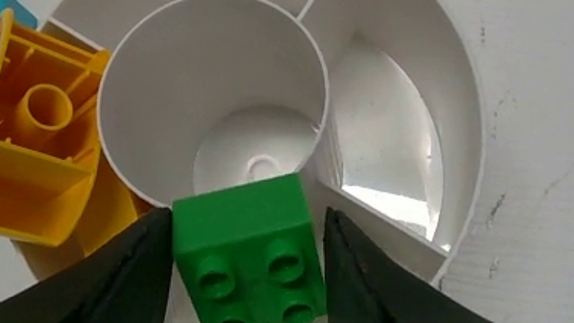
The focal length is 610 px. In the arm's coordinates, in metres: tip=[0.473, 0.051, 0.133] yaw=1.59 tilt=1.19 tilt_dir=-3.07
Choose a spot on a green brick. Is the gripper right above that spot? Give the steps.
Green brick: pixel (246, 257)
Spot straight below the gripper: (247, 225)
Offset right in the image ≈ 0.002 m
Offset up in the image ≈ -0.009 m
Image right, in the arm's axes = (cos(yaw), sin(yaw)) = (cos(1.59), sin(1.59)) = (-0.019, 1.000)
Image up, in the arm's axes = (-sin(yaw), cos(yaw)) = (-1.000, -0.019)
Move = offset right * image right + offset up * image up = 0.002 * (-0.019, 1.000) + (-0.009) * (-1.000, -0.019) = (0.009, 0.002) m
New position = tip + move = (0.473, 0.051) + (0.009, 0.002) = (0.482, 0.053) m
Distance to move = sqrt(0.009^2 + 0.002^2) = 0.009 m
Lined up (within 0.02 m)? 0.009 < 0.02, so yes
